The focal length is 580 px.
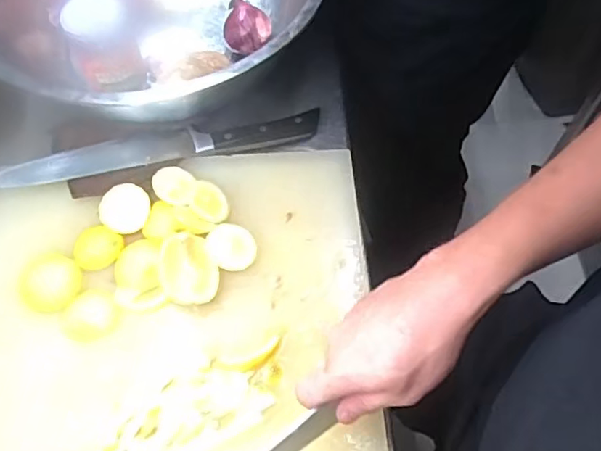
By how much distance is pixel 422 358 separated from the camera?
369mm

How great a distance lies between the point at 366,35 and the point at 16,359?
0.507 m

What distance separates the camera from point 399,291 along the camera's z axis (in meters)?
0.390

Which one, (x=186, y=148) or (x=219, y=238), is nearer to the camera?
(x=219, y=238)

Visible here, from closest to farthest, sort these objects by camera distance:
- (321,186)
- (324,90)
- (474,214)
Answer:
(321,186)
(324,90)
(474,214)

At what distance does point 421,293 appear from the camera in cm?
37.8

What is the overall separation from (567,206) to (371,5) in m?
0.389

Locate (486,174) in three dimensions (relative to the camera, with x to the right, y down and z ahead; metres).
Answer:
(0.575, -0.162, 1.798)

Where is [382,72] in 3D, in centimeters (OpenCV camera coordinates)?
(10.4, -19.4, 71.8)

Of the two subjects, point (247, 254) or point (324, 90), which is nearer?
point (247, 254)

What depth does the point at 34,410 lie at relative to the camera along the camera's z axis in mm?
470

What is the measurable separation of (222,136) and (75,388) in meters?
0.258

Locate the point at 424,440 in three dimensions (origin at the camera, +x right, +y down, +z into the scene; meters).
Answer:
(0.109, 0.189, 0.533)

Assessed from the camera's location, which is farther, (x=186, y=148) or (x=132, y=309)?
(x=186, y=148)

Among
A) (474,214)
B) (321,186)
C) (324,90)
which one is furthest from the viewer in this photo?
(474,214)

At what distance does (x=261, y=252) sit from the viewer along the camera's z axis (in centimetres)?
51.7

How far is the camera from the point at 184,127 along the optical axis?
1.852 ft

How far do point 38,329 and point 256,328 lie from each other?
18.7 cm

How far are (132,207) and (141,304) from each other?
0.294 feet

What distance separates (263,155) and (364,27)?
234 mm

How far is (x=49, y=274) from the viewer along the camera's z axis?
0.504m

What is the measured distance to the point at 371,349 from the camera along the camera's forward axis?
38.2 centimetres

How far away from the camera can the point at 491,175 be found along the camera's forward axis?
180.2 centimetres
